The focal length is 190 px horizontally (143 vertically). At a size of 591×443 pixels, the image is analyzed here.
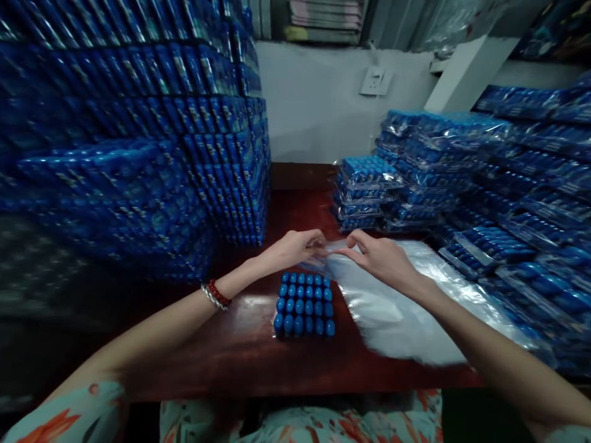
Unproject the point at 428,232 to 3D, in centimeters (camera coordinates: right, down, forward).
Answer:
(46.5, 4.9, 67.9)

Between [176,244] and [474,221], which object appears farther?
[474,221]

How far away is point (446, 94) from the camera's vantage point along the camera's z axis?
601mm

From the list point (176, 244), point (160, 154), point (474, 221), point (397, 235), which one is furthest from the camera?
point (397, 235)

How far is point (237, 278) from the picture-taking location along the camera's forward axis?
264 millimetres

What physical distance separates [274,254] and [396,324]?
37.4 centimetres

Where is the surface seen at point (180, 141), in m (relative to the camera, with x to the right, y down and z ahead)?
(-0.221, -0.204, 0.369)

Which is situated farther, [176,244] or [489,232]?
[489,232]

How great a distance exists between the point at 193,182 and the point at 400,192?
1.974 feet

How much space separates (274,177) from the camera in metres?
1.035

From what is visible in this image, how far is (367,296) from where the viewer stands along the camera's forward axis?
47.6 centimetres

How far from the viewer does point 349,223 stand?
67.4 centimetres

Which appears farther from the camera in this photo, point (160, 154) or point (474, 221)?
point (474, 221)

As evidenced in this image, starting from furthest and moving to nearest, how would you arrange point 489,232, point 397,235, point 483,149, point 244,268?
1. point 397,235
2. point 489,232
3. point 483,149
4. point 244,268

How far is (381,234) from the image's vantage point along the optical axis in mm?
706

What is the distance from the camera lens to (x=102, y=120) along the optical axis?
0.325 meters

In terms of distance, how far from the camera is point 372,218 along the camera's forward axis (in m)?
0.676

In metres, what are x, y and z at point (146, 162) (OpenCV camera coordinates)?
(-0.226, -0.118, 0.291)

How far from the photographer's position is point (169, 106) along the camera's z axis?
1.054 feet

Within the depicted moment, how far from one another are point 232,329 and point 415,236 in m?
0.682

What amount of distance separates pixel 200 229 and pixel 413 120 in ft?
2.255

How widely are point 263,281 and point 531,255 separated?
674 mm

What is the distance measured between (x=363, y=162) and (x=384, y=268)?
18.41 inches
